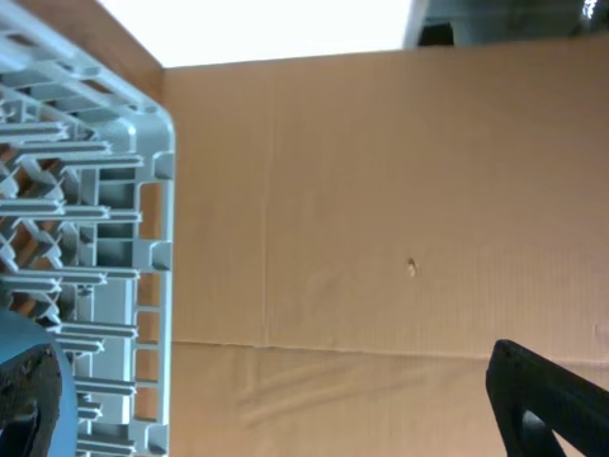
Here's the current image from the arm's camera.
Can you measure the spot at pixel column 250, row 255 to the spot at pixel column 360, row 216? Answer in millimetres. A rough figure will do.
Roughly 161 mm.
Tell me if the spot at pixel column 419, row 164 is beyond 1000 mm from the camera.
Nope.
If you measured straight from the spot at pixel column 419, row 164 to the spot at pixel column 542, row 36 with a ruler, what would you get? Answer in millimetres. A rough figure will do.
Roughly 229 mm.
